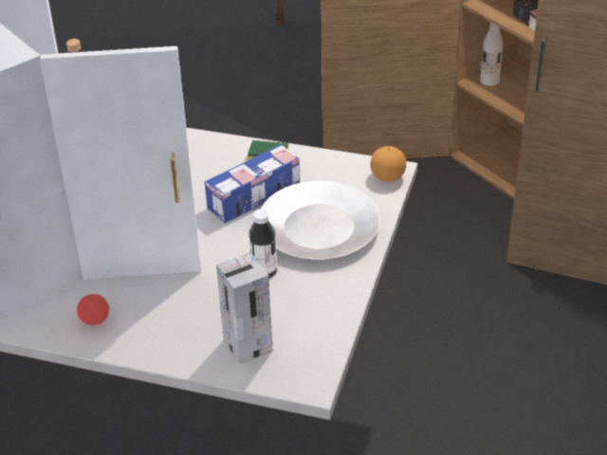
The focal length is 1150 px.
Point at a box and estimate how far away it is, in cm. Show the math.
Position in the image: (251, 183)
Opposite edges: (207, 206), (298, 160)
Size in the image = sqrt((298 - 207)^2 + (206 - 160)^2) = 102 px
Actual size: about 22.6 cm
Depth = focal length * actual size / size in the image = 1150 * 22.6 / 102 = 254.8 cm
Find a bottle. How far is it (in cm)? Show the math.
Position in the image: (264, 242)
Opposite edges: (249, 244), (275, 243)
Size in the image = sqrt((275 - 249)^2 + (244 - 243)^2) = 26 px
Actual size: about 5.3 cm
Depth = focal length * actual size / size in the image = 1150 * 5.3 / 26 = 234.4 cm
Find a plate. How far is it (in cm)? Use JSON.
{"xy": [321, 219], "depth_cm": 249.9}
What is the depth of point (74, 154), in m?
2.167
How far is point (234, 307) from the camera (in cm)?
208.9
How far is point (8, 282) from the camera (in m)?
2.251
